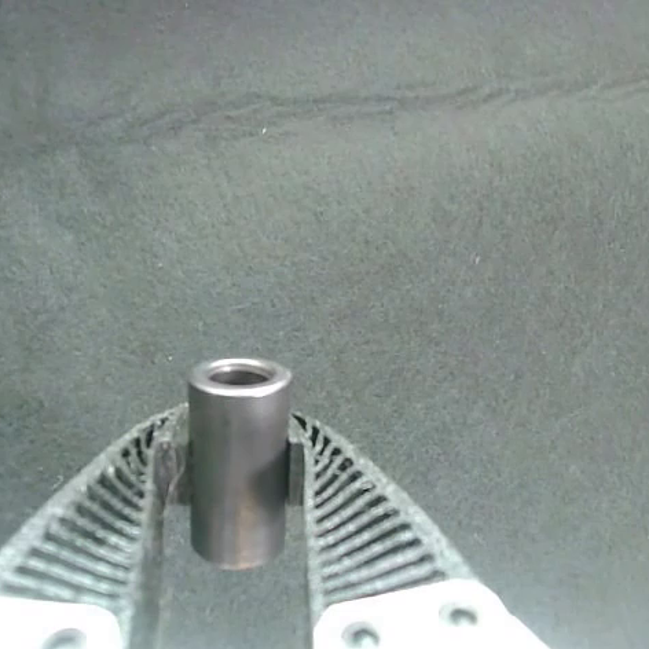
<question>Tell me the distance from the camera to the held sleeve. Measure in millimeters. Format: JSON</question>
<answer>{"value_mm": 116}</answer>
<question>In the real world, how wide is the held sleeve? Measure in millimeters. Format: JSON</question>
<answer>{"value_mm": 19}</answer>
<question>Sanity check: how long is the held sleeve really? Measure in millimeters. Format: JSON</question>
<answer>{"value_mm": 41}</answer>
